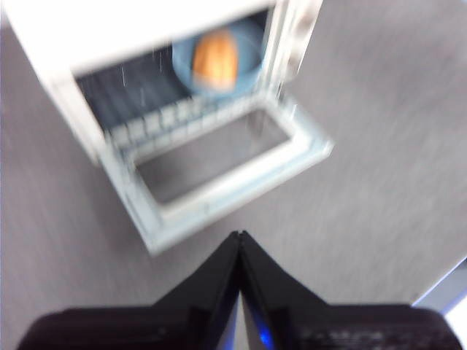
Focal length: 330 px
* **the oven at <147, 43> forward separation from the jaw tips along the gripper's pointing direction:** 25.4 cm.
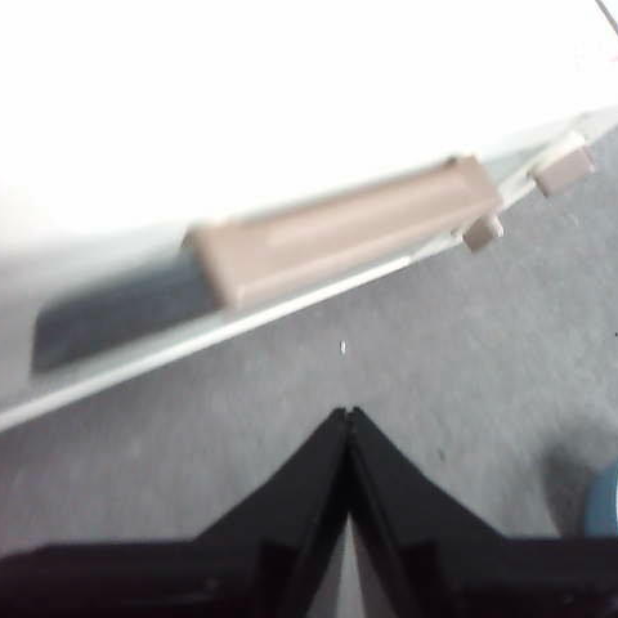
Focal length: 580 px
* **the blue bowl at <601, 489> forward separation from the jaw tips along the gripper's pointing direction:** 24.1 cm.
